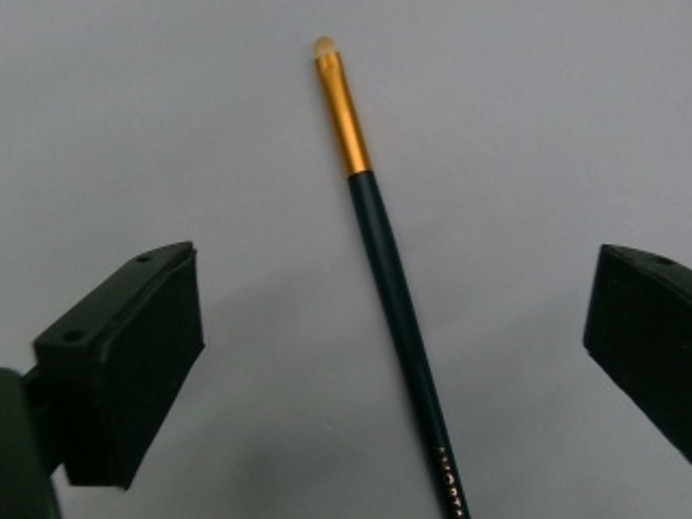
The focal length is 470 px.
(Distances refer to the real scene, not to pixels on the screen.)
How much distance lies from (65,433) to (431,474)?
89 mm

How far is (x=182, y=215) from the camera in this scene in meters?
0.130

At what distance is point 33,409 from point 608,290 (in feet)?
0.317

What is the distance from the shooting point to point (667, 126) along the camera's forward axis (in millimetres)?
138

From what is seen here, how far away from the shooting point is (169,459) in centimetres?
12.1

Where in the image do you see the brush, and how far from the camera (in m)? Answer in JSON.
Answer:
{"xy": [386, 269], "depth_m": 0.125}

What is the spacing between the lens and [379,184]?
133 millimetres

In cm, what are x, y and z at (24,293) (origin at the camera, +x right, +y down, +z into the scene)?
(-8.6, 0.9, 12.5)

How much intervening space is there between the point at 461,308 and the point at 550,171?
4.8 cm

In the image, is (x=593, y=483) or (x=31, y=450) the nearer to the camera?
(x=31, y=450)

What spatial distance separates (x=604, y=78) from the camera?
14.0cm

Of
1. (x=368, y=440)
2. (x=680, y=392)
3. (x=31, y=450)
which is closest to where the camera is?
(x=31, y=450)

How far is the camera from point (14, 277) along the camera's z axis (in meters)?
0.126

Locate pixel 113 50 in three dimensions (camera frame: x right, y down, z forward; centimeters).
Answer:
(-6.8, -6.1, 13.6)

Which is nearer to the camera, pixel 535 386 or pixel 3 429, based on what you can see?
pixel 3 429

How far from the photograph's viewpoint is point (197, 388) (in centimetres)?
12.3

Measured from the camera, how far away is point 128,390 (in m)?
0.071

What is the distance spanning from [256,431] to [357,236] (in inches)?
2.29
